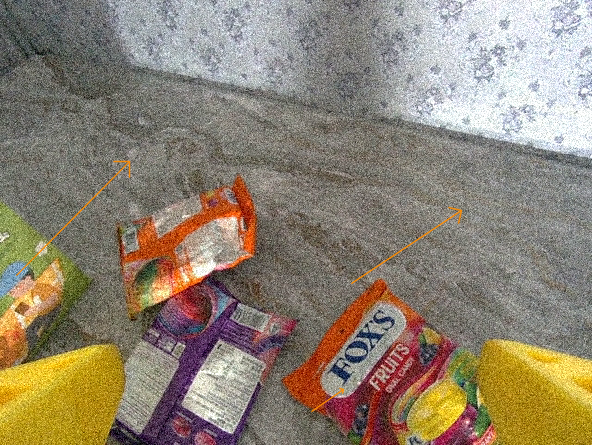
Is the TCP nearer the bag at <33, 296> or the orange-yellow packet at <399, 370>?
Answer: the orange-yellow packet
